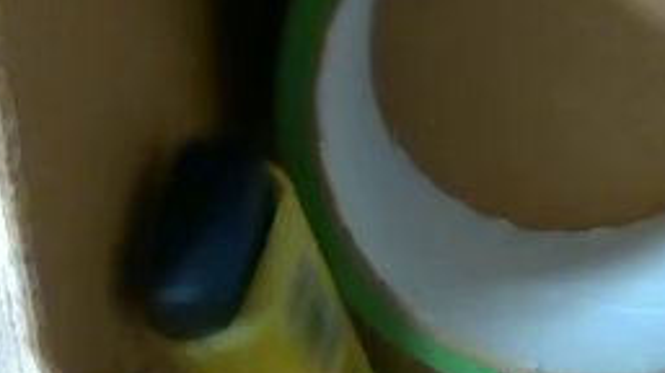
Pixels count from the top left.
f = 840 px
1. Estimate how far from the lens the spot at pixel 508,177 is. I need it in mm.
167
2. Estimate how far from the lens the spot at pixel 448,14 is. I need it in mm.
158
3. Estimate how far from the lens the spot at pixel 596,34 is. I need it in mm.
155
4. Estimate how far from the lens the spot at pixel 192,299 is. I need it in mm.
105
5. Estimate how far from the lens the spot at pixel 544,110 is. I need it in mm.
162
6. Estimate how far from the lens the spot at pixel 423,66 is. I need it in mm.
162
